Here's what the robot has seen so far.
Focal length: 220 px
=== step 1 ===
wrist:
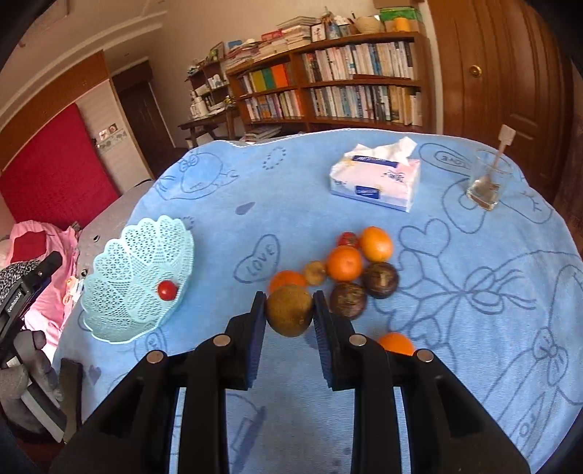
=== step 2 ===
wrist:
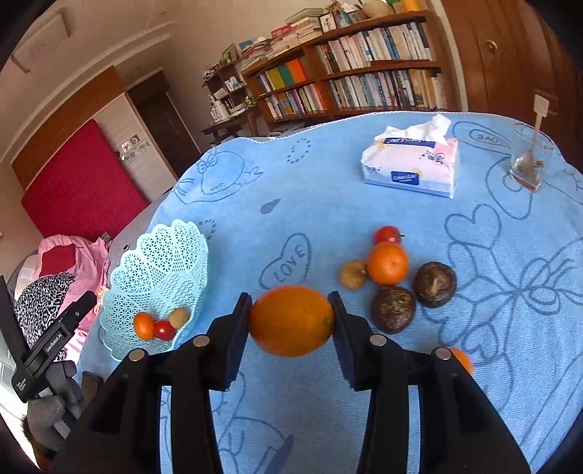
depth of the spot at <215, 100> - 2360 mm.
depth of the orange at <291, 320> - 97 mm.
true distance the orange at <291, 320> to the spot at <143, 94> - 5614 mm.
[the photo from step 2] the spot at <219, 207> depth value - 406 mm.
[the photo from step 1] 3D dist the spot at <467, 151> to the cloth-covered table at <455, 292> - 347 mm.
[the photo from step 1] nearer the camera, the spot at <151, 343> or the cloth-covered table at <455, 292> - The cloth-covered table at <455, 292>.
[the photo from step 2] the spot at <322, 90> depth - 1231 mm.
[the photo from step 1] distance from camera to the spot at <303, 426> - 143 mm.
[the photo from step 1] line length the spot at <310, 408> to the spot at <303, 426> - 18 mm.
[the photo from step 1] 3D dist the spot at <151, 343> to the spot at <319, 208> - 307 mm.
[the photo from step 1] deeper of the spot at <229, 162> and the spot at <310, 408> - The spot at <229, 162>.
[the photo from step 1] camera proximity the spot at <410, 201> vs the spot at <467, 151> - The spot at <410, 201>.
